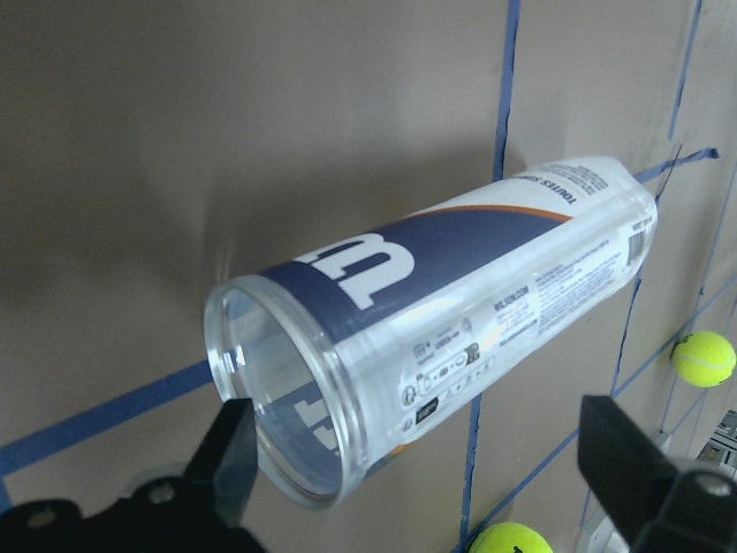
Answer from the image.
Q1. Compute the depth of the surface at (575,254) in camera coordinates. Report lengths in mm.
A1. 213mm.

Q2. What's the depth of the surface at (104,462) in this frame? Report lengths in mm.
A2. 178mm.

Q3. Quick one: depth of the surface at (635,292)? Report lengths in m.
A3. 0.500m.

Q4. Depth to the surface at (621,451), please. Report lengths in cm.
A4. 11.7cm.

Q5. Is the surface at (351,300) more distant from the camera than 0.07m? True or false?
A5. True.

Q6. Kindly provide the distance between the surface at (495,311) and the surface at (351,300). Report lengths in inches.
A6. 2.1in.

